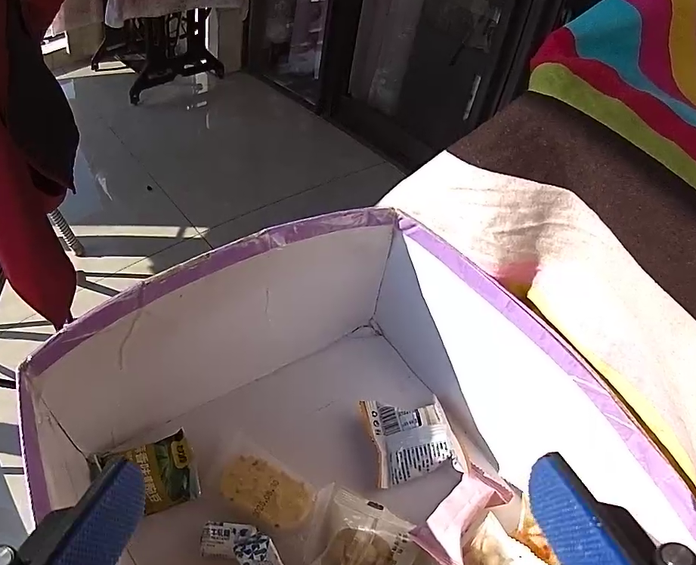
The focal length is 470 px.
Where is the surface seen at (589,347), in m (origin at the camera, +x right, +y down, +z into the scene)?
(0.132, 0.033, 0.229)

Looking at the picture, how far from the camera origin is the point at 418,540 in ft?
0.77

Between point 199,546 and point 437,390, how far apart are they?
197 mm

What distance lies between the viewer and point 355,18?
1333mm

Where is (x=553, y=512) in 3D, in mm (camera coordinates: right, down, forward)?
(48, 52, 90)

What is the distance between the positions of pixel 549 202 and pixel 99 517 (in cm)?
21.1

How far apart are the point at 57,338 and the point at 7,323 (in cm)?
87.2

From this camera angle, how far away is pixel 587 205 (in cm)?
18.1

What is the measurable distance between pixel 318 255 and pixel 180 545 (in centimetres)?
19.7

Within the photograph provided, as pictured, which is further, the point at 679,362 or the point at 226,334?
the point at 226,334

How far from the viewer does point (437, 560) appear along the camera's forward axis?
8.85 inches

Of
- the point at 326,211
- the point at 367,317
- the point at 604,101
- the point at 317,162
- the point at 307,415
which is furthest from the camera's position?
the point at 317,162

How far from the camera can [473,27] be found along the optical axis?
1.10 m

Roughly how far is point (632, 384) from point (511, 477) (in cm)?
12.0

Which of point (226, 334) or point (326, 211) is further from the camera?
point (326, 211)

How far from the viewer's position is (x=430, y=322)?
31.3 centimetres

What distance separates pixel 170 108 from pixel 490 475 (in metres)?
1.64

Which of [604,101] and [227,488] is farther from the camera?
[227,488]

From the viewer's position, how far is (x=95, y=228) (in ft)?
3.49

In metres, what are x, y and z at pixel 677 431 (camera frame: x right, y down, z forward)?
(0.168, 0.071, 0.184)

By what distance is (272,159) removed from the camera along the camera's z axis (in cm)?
134.6

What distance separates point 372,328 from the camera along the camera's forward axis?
1.200 feet

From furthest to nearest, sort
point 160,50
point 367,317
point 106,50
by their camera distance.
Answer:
1. point 106,50
2. point 160,50
3. point 367,317
